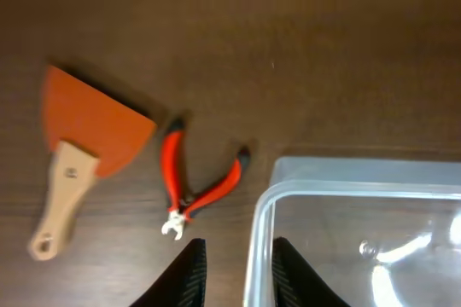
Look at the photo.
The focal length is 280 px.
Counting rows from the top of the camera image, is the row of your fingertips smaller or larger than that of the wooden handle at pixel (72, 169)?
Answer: Larger.
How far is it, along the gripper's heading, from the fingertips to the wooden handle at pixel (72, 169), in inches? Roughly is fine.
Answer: 6 inches.
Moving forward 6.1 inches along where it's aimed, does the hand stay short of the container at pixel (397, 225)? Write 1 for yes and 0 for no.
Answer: 0
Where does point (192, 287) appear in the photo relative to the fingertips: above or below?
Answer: Below.
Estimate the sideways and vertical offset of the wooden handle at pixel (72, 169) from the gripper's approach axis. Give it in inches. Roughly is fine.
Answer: Left 6 inches, then down 2 inches.
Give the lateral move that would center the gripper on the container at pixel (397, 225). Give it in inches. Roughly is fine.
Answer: Right 5 inches.
